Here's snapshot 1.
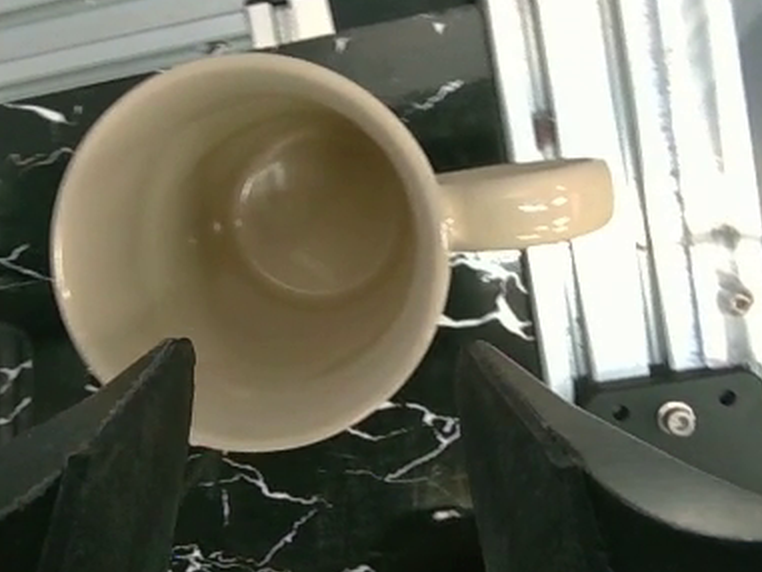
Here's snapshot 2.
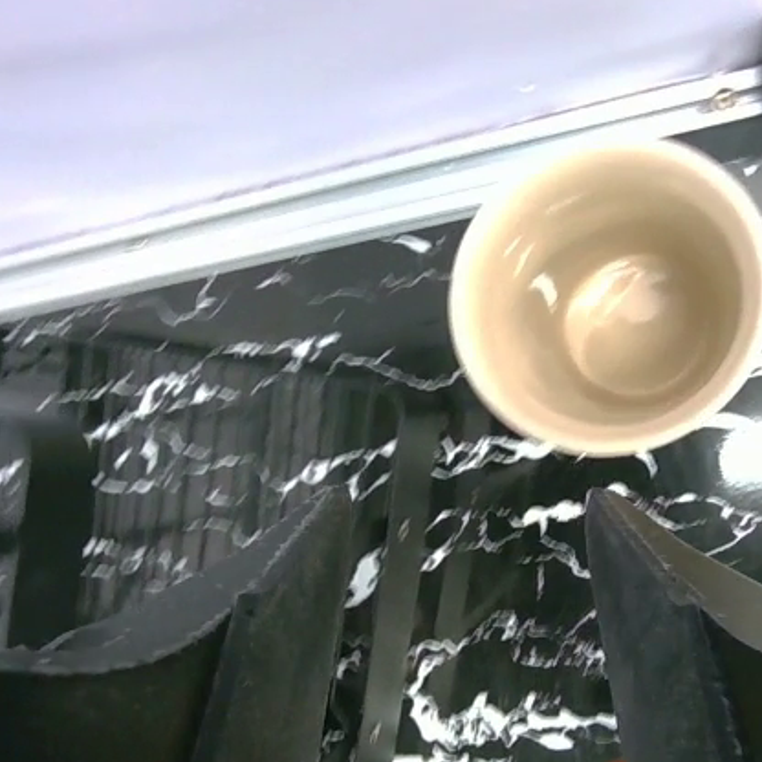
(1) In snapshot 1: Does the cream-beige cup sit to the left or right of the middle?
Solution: left
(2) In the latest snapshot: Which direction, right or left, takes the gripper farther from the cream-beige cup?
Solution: left
